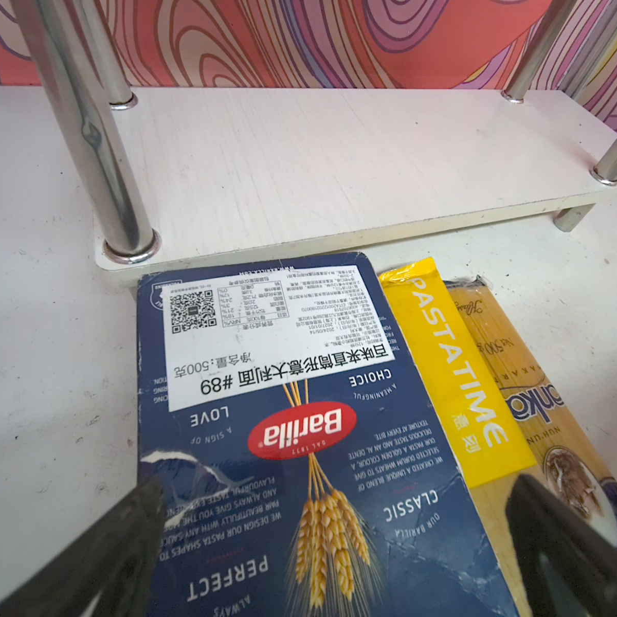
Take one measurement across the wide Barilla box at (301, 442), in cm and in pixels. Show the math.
Actual size ≈ 13.9 cm
Endpoints: (138, 454), (443, 433)
Apparent size = √((443 − 138)² + (454 − 433)²) = 306 px
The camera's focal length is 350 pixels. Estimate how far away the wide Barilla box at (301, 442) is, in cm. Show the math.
Distance from the camera = focal length × actual size ÷ apparent size = 350 × 13.9 ÷ 306 = 15.9 cm
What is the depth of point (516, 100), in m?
0.46
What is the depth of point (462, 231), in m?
0.38
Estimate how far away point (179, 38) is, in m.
0.44
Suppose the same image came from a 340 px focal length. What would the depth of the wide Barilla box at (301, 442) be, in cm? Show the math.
Distance from the camera = focal length × actual size ÷ apparent size = 340 × 13.9 ÷ 306 = 15.4 cm
